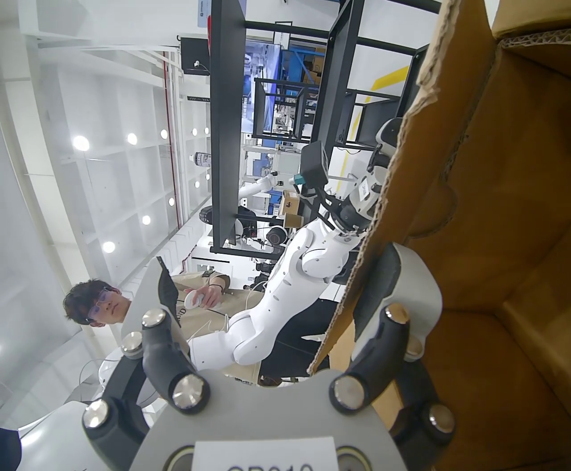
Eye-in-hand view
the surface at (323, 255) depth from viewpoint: 38.4 centimeters.
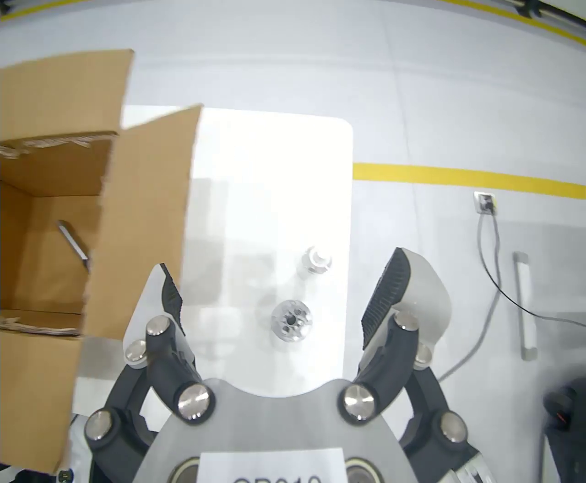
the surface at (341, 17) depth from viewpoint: 140.1 centimeters.
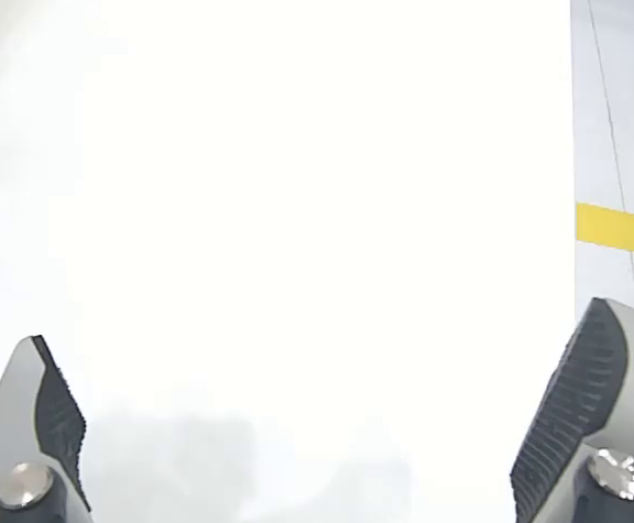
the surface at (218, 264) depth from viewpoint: 26.7 centimeters.
